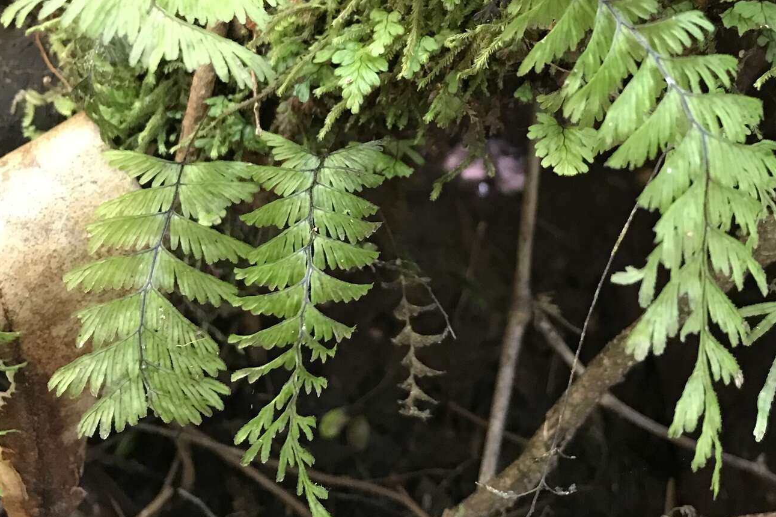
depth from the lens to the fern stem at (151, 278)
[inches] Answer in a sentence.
From where the picture was taken, the fern stem at (151, 278) is about 6.8 inches away.
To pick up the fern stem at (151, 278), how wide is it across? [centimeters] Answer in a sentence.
The estimated width of the fern stem at (151, 278) is 0.1 centimeters.
